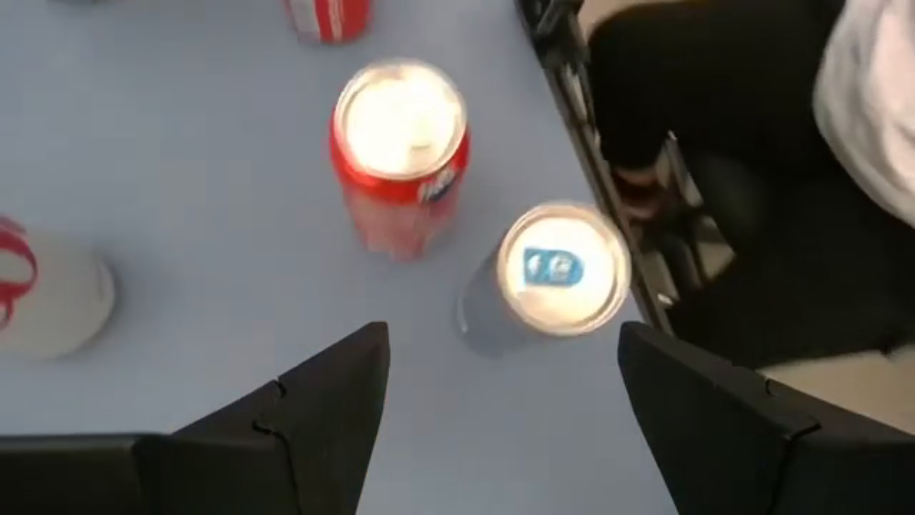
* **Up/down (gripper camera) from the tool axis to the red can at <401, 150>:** up
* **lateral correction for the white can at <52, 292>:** left
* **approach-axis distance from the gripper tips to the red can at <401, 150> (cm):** 8.5
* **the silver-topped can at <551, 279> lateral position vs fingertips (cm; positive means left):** -2.2
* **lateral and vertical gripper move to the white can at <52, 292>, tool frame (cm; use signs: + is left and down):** (20.7, 3.3)
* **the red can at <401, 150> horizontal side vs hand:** left
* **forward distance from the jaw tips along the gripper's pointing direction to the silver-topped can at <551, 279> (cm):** 5.9
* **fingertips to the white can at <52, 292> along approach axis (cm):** 10.3
